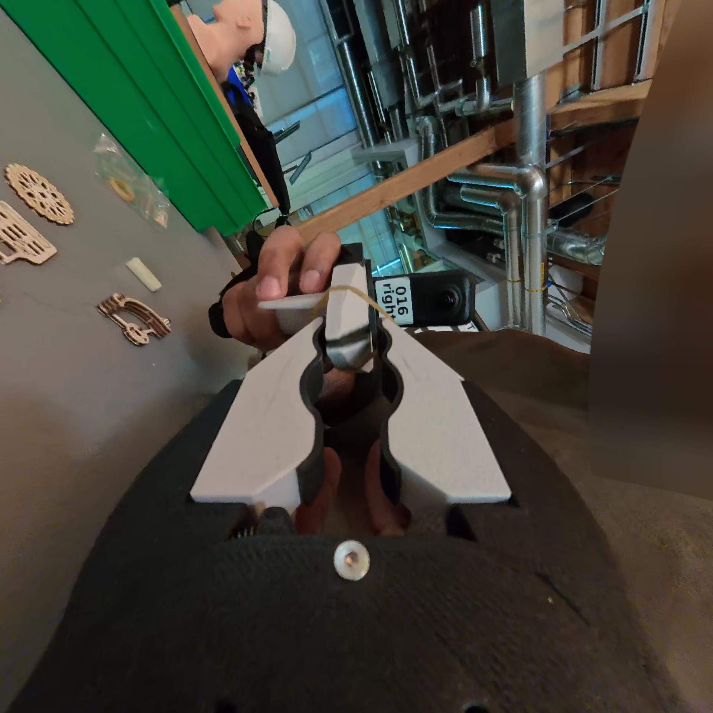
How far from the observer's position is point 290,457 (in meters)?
0.071

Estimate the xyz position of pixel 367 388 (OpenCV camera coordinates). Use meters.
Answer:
(0.013, 0.039, 0.361)

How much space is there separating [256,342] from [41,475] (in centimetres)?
12.2

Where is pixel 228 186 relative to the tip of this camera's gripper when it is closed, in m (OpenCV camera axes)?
(-0.157, -0.194, 0.214)

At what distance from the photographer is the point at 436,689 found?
0.038 metres

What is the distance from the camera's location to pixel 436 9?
3154 millimetres

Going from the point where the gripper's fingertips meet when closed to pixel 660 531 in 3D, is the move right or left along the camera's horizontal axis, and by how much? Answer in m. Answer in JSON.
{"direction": "right", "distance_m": 0.161}

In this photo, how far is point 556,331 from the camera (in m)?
3.095

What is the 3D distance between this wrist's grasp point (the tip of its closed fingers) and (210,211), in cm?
34.5

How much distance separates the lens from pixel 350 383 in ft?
1.201

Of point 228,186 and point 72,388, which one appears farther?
point 228,186

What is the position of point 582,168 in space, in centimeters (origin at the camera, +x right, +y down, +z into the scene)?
(204.5, -170.0, 270.3)

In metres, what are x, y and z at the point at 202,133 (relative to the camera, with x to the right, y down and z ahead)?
(-0.164, -0.237, 0.318)

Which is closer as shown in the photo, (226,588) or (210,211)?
(226,588)

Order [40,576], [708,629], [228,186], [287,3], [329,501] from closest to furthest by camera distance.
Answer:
1. [40,576]
2. [708,629]
3. [329,501]
4. [228,186]
5. [287,3]

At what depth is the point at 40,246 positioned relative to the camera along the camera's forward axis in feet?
0.519

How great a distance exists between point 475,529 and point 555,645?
0.73 inches

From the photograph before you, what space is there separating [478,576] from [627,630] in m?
0.023

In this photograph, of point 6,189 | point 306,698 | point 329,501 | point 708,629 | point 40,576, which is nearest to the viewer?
point 306,698

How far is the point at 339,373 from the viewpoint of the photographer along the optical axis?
0.349m

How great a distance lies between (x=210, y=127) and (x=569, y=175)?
11.956 feet

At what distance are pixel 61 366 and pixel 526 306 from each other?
323.7 cm

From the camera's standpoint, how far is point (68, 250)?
0.587ft

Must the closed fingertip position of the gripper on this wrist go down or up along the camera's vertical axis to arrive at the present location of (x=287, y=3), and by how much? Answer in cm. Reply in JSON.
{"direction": "up", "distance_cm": 569.7}

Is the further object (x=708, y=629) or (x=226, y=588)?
(x=708, y=629)

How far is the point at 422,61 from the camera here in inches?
139.48

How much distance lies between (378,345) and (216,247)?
0.429m
